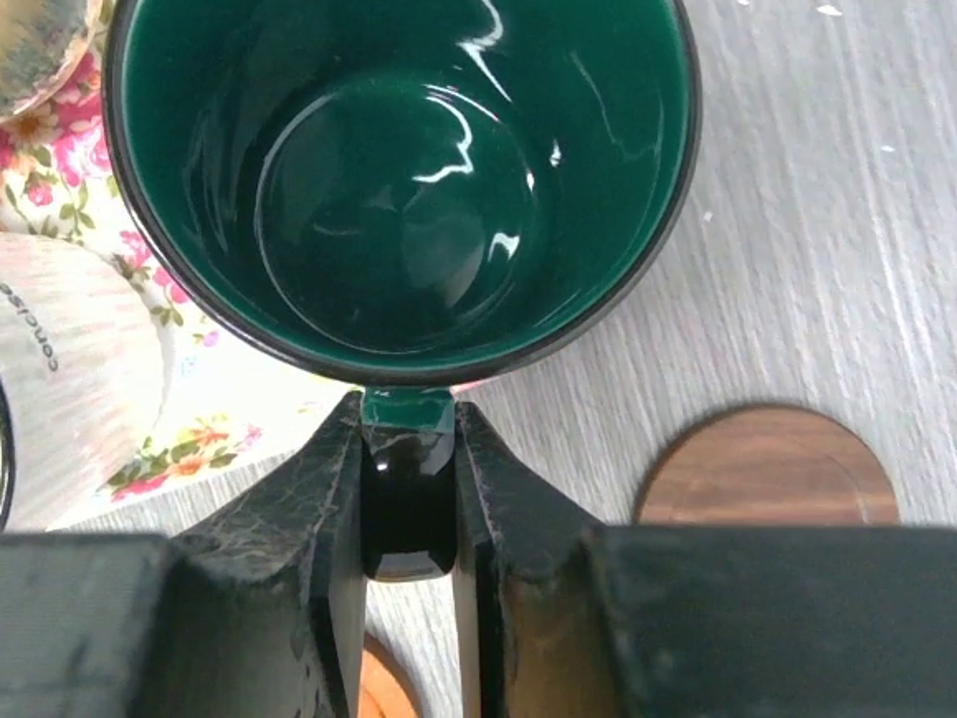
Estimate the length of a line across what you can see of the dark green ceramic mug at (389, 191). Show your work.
True span ≈ 8.2 cm
Opposite edges: (124, 191), (685, 191)
Apparent span = 685 - 124 = 561 px
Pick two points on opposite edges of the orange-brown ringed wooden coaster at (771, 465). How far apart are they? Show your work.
True span ≈ 7.5 cm
Opposite edges: (655, 465), (880, 465)
Apparent span = 880 - 655 = 225 px
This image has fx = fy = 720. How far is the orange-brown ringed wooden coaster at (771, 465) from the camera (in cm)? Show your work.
Distance = focal length * true span / apparent span = 720 * 7.5 / 225 = 24.0 cm
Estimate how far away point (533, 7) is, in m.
0.134
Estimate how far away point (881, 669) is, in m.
0.030
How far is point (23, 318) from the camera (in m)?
0.157
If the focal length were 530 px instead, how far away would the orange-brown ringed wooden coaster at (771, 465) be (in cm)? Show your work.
Distance = focal length * true span / apparent span = 530 * 7.5 / 225 = 17.7 cm
